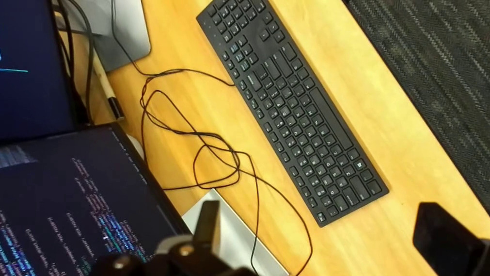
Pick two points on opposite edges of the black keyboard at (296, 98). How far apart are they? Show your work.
True size: about 13.0 cm
Endpoints: (258, 122), (321, 84)
Apparent size = sqrt((321 - 258)^2 + (122 - 84)^2) = 74 px
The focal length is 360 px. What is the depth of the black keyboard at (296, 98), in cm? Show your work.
Depth = focal length * true size / apparent size = 360 * 13.0 / 74 = 63.2 cm
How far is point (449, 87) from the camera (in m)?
1.195
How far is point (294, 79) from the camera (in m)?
0.609
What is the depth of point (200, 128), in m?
0.741
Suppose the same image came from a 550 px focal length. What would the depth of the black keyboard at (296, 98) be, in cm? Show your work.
Depth = focal length * true size / apparent size = 550 * 13.0 / 74 = 96.6 cm
